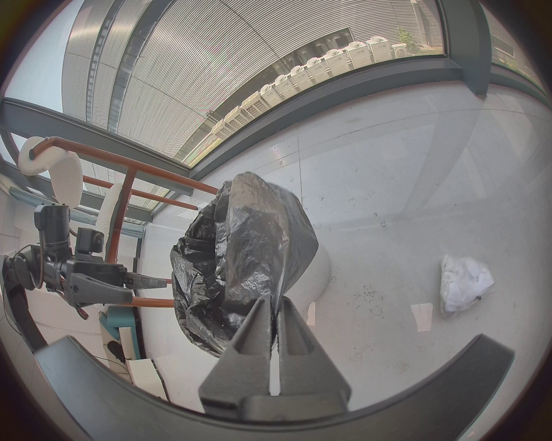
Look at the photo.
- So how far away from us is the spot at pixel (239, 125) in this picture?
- Approximately 605 mm
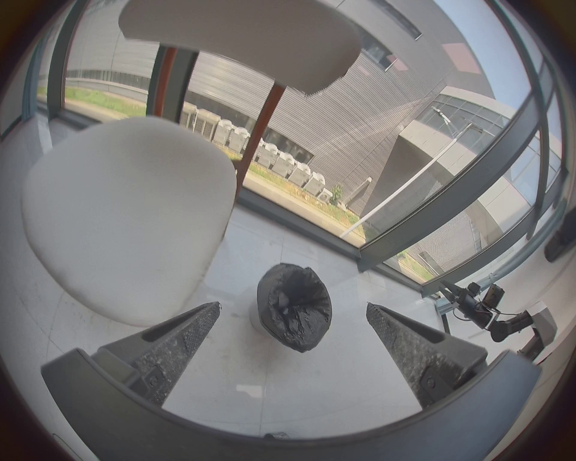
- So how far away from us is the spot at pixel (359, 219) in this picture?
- Approximately 959 mm
